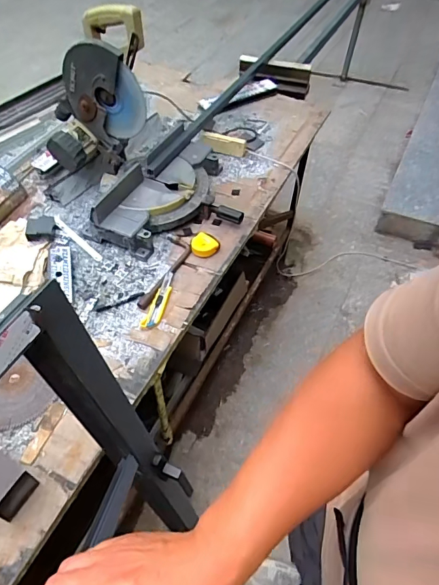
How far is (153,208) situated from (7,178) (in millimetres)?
499

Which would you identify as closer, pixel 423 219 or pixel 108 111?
pixel 108 111

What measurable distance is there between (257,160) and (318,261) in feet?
2.742

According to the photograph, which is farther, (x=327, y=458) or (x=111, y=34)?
(x=111, y=34)

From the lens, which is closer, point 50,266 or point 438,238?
point 50,266

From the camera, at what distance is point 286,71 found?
1879 mm

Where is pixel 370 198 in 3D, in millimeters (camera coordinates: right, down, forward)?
(917, -576, 2581)

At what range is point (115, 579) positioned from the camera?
34.9cm

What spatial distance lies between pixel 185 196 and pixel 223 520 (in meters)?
0.983

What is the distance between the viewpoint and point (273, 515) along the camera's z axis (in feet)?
1.252

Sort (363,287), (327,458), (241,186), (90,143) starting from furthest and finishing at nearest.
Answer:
(363,287)
(241,186)
(90,143)
(327,458)

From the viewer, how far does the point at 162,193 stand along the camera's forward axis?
123.5cm

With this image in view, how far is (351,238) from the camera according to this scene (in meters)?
2.274

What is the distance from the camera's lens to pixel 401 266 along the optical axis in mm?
2158

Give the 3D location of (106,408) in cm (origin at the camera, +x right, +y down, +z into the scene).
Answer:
(-19.8, 20.2, 71.9)

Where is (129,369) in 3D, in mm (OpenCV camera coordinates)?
(-207, 175, 946)

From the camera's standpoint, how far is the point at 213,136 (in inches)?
59.83

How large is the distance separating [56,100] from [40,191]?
55.3cm

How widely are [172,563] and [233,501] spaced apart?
74mm

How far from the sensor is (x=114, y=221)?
1151 millimetres

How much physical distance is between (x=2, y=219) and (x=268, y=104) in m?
1.158

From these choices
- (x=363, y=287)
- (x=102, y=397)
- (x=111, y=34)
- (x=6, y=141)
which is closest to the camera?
(x=102, y=397)

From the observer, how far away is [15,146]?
4.984ft
